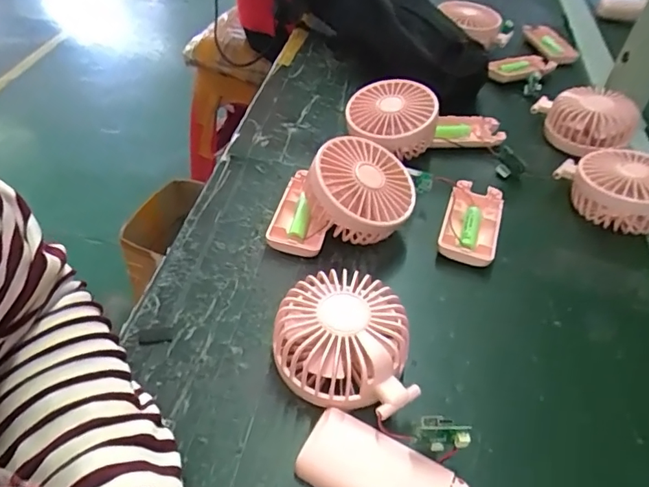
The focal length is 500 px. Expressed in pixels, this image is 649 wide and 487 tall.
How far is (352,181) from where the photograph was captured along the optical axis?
0.394 metres

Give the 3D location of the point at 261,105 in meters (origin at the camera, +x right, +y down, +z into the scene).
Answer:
(-0.070, -0.152, 0.555)

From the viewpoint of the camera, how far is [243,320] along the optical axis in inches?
14.30

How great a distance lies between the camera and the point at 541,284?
398 mm

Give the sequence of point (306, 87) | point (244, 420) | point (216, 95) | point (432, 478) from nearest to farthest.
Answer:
point (432, 478) → point (244, 420) → point (306, 87) → point (216, 95)

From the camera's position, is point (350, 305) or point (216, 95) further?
point (216, 95)

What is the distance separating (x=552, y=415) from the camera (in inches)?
12.68

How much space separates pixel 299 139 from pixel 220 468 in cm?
32.6

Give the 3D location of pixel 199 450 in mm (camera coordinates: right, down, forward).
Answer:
(-74, 123, 297)

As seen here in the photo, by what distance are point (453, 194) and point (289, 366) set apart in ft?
0.745

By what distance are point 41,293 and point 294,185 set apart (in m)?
0.240

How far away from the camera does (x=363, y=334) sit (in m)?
0.306

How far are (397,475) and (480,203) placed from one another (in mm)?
261

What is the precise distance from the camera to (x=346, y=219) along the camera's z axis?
389 millimetres

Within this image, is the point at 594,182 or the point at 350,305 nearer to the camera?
the point at 350,305

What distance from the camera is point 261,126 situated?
52.4 cm

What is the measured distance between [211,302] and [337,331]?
115 mm

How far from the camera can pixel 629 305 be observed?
0.390m

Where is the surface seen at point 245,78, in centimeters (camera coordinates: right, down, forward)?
(-16.1, -33.5, 101.9)

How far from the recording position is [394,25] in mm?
548

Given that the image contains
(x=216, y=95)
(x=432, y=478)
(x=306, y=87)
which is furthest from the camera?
(x=216, y=95)

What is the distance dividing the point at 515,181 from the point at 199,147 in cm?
87.6

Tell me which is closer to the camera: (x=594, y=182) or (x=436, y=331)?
(x=436, y=331)
